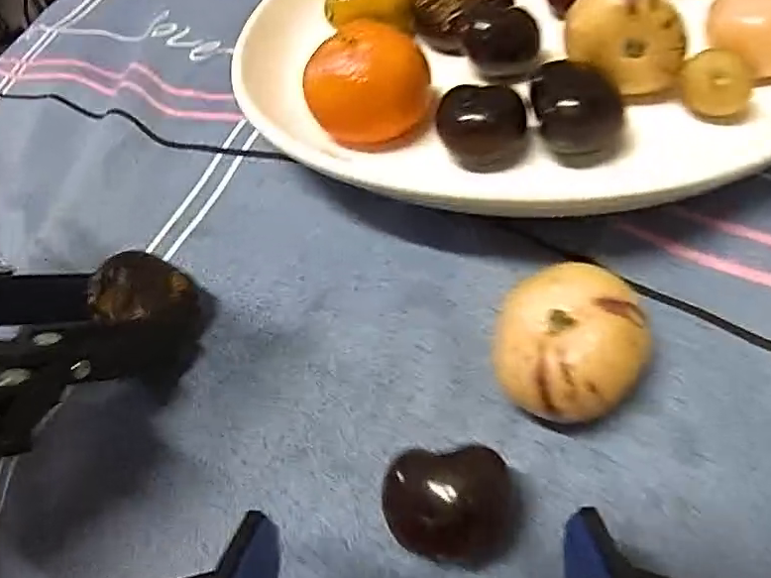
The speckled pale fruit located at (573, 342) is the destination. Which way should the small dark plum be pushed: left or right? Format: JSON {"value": "right"}
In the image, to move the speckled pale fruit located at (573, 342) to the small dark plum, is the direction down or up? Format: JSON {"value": "down"}
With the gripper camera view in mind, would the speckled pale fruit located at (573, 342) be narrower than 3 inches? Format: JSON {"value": true}
